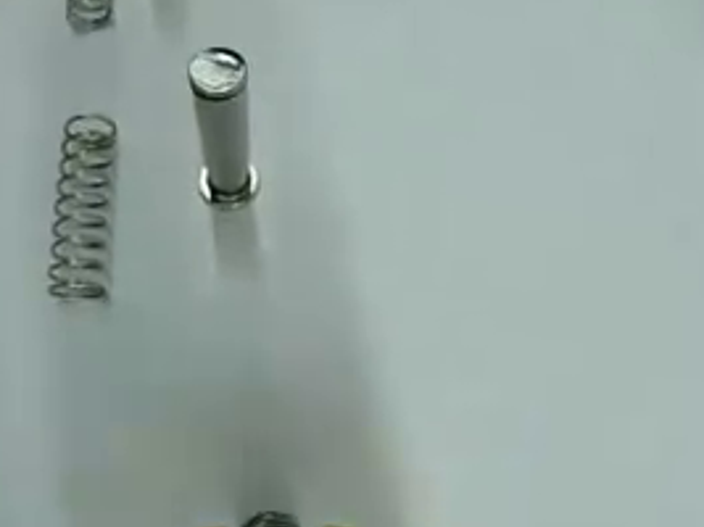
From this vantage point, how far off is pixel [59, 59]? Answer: approximately 0.158 m
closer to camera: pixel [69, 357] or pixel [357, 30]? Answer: pixel [69, 357]
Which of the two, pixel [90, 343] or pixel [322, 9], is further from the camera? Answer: pixel [322, 9]
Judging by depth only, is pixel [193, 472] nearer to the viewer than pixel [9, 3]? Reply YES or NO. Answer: YES
